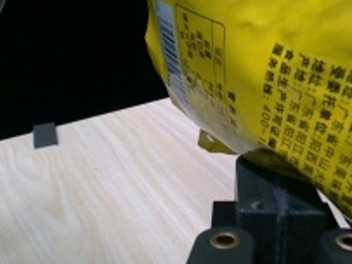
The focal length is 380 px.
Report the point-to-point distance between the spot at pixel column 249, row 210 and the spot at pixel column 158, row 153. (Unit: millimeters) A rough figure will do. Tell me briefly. My estimate is 278mm.
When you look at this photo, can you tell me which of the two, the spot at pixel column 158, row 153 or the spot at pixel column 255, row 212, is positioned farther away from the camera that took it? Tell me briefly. The spot at pixel column 158, row 153, it's more distant.
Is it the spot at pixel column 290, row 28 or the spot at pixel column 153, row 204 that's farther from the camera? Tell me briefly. It would be the spot at pixel column 153, row 204.
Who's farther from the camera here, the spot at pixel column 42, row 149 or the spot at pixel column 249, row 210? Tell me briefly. The spot at pixel column 42, row 149 lies farther out.
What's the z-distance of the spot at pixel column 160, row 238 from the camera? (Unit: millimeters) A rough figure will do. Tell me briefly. It's roughly 255mm from the lens.
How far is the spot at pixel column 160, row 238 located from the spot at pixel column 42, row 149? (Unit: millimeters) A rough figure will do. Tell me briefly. 169mm
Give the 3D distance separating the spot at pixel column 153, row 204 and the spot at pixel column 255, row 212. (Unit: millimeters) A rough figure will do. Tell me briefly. It comes to 219mm.
